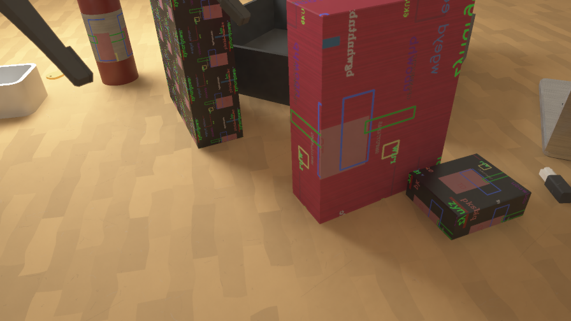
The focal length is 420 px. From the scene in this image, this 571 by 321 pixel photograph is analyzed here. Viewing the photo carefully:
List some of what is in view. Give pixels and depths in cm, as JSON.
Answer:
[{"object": "plug", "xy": [556, 185], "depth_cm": 41.8}, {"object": "key", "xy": [55, 75], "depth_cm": 72.6}, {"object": "box", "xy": [466, 195], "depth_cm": 38.4}]

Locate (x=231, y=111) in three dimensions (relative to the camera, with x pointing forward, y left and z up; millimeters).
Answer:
(513, 67, 61)

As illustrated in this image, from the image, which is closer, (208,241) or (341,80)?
(341,80)

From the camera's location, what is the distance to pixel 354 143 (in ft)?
1.21

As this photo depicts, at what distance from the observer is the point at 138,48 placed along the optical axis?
837 mm

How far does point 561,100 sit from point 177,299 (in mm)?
552

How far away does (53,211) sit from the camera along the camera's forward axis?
43.4 centimetres

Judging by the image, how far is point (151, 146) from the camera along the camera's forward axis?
1.744 ft

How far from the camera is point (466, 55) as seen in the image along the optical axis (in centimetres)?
74.4

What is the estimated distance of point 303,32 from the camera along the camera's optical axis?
1.055 feet

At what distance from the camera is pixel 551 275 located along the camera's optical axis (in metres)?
0.34

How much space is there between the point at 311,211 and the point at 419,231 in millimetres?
102

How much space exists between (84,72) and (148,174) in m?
0.29

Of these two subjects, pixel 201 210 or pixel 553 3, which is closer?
pixel 201 210

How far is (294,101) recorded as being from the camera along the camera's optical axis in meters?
0.37

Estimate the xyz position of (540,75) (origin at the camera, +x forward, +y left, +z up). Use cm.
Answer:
(66.3, -40.4, 13.5)

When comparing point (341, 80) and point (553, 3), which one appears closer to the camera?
point (341, 80)

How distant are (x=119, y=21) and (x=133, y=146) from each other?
23.9 cm
